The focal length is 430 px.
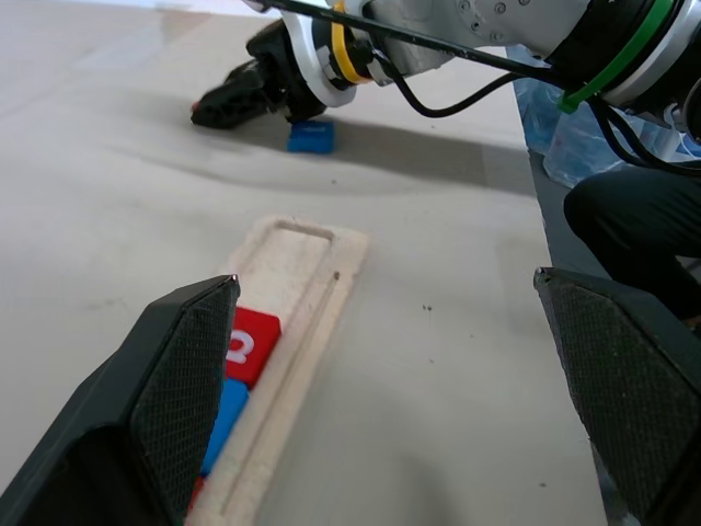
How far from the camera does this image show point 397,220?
23.9 centimetres

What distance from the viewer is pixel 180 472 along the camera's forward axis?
0.068 meters

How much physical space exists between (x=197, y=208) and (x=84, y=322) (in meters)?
0.086

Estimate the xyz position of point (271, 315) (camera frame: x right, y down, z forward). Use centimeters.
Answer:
(-3.2, 2.1, 17.3)

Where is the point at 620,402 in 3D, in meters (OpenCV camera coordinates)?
(0.044, 0.023, 0.070)

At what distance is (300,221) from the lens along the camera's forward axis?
9.05 inches

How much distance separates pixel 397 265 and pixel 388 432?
85 millimetres

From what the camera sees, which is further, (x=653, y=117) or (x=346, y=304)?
(x=653, y=117)

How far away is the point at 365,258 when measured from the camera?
0.706 feet

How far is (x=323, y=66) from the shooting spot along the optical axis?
0.273 m

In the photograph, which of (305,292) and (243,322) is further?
(305,292)

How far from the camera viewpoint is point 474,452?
0.145 meters

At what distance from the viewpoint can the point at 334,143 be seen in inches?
11.95

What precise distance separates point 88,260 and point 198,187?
7.4cm

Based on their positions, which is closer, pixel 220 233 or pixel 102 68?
pixel 220 233

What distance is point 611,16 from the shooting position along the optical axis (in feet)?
0.701

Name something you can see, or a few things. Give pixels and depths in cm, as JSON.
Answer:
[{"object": "blue block", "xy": [310, 135], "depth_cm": 29.2}]

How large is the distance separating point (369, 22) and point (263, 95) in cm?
9.1
